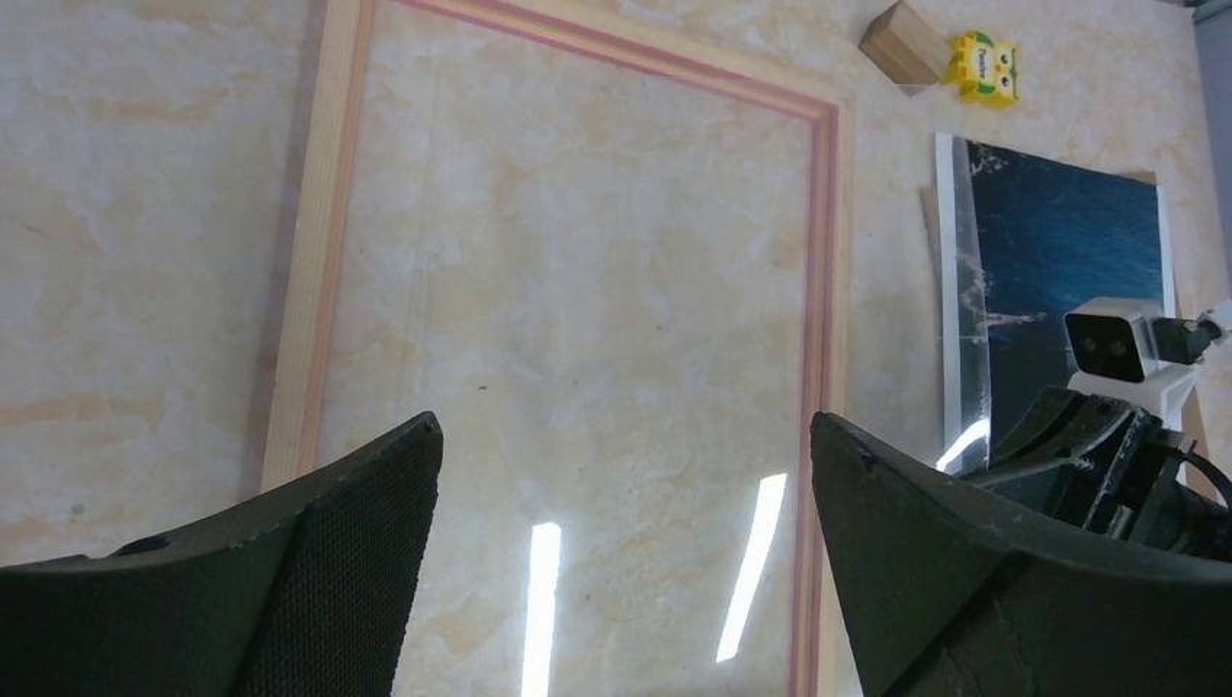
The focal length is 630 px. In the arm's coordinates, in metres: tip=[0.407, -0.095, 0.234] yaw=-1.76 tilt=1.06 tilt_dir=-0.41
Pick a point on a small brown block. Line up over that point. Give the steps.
Small brown block: pixel (904, 44)
Going straight down, the gripper lands at: (484, 438)
Offset right in the image ≈ 0.285 m
Offset up in the image ≈ 0.287 m
Image right, in the arm's axes = (cos(yaw), sin(yaw)) = (cos(-1.76), sin(-1.76)) = (-0.188, -0.982)
Image up, in the arm's axes = (-sin(yaw), cos(yaw)) = (0.982, -0.188)
Move = offset right * image right + offset up * image up = 0.285 * (-0.188, -0.982) + 0.287 * (0.982, -0.188) = (0.228, -0.334) m
New position = tip + move = (0.407, -0.095) + (0.228, -0.334) = (0.635, -0.429) m
Distance to move = sqrt(0.228^2 + (-0.334)^2) = 0.404 m
Lined up to begin with (within 0.02 m)? 0.404 >= 0.02, so no
